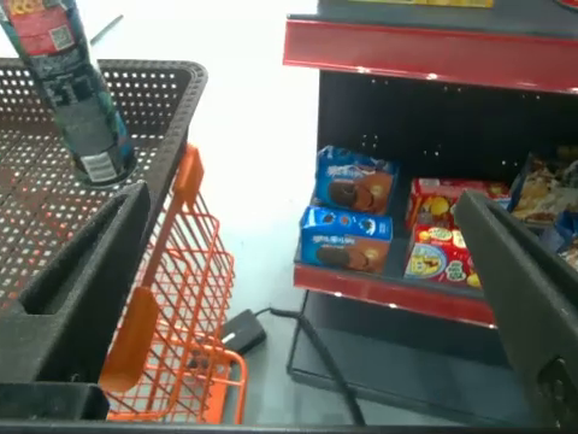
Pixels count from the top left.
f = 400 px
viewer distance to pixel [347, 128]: 780 mm
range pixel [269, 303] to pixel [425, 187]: 621 mm
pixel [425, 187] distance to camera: 651 mm
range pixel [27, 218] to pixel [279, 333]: 771 mm
